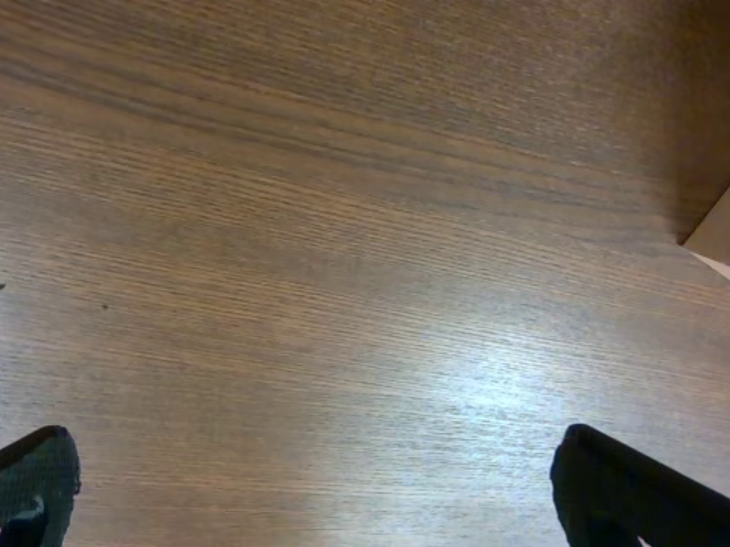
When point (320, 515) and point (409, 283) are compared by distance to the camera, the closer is point (409, 283).
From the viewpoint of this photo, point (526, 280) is 0.254 m away.
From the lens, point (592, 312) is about 0.271 m away.
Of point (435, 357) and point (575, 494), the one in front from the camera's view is point (575, 494).
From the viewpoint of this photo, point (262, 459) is 0.255 m away.
